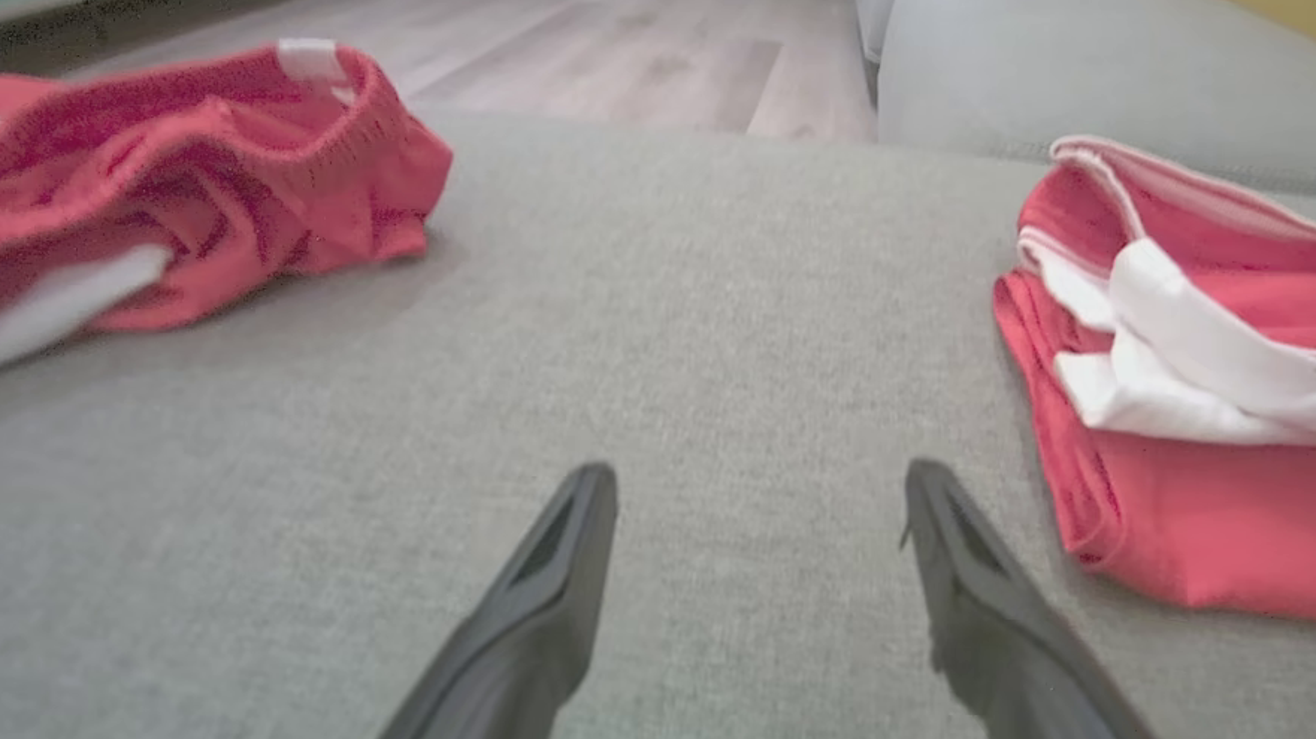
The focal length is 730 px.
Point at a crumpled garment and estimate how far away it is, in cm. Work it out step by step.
Pixel: (100, 199)
Opposite edges: (73, 83), (141, 331)
Apparent size = sqrt((141 - 73)^2 + (331 - 83)^2) = 257 px
Physical size: about 7.5 cm
Distance = focal length * physical size / apparent size = 730 * 7.5 / 257 = 21.3 cm
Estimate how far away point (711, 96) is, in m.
1.705
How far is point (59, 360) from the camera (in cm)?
21.0
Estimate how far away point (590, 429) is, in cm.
19.5
